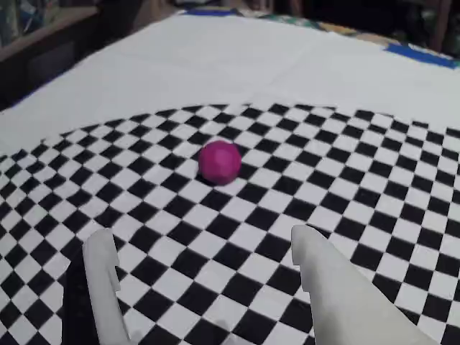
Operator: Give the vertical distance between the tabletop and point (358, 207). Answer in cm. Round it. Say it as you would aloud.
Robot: Zero centimetres
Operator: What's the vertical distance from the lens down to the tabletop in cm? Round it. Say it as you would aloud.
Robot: Twenty-one centimetres
